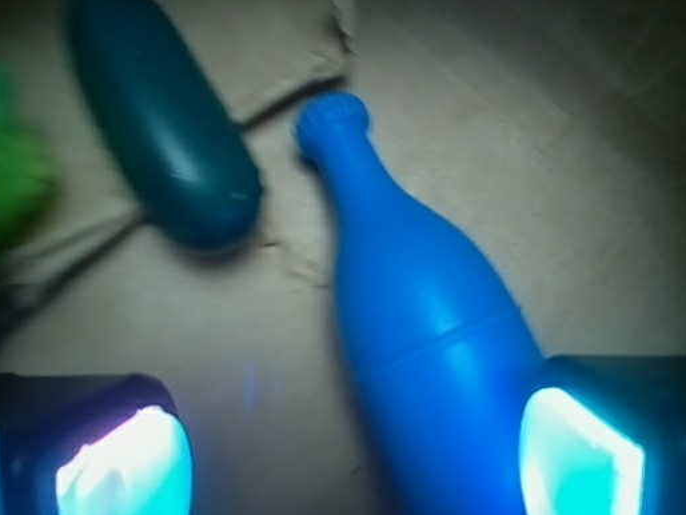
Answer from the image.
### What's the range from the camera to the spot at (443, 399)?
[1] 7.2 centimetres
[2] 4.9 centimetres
[1]

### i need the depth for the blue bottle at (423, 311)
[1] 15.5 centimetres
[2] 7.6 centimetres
[2]

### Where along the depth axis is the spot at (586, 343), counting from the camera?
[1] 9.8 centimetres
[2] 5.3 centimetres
[1]

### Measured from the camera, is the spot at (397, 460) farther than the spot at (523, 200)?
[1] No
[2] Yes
[1]

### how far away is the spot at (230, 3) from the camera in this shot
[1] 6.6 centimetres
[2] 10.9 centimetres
[2]

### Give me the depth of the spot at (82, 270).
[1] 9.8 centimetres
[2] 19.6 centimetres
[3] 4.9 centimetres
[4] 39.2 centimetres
[1]

